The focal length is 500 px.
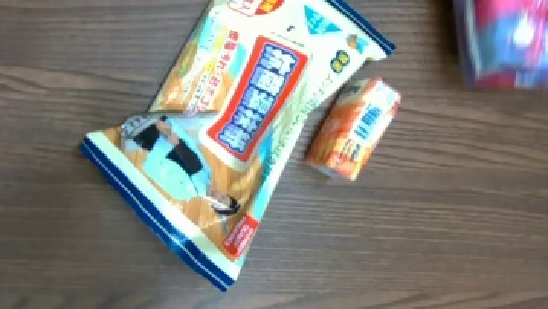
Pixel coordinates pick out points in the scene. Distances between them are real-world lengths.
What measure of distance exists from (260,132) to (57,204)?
0.510ft

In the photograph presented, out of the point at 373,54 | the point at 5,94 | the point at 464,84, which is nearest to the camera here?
the point at 5,94

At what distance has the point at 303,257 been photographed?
15.66 inches

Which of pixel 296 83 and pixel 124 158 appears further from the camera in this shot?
pixel 296 83

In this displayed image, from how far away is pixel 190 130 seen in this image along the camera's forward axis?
348 mm

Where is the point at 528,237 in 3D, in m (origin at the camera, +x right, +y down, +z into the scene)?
(0.235, 0.077, 0.448)

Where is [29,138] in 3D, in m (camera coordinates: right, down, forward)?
(-0.173, -0.011, 0.353)

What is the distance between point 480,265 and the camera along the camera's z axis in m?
0.436

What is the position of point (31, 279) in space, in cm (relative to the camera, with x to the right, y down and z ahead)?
(-17.5, 9.0, 35.2)

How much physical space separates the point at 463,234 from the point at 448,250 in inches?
0.77

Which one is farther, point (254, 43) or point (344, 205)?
point (344, 205)

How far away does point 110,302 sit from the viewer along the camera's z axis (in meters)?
0.364

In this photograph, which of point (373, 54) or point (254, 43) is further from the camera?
point (373, 54)

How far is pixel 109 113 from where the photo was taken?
36.5 centimetres

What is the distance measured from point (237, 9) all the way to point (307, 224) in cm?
17.1

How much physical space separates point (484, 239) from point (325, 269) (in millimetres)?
151

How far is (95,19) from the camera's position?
364 mm

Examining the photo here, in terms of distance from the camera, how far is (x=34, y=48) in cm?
35.4

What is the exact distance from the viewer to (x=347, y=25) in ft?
1.263

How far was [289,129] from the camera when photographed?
359 mm

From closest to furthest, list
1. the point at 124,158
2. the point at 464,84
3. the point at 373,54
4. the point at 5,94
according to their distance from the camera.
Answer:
the point at 124,158, the point at 5,94, the point at 373,54, the point at 464,84

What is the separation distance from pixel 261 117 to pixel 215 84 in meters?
0.040

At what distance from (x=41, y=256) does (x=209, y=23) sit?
0.207 metres
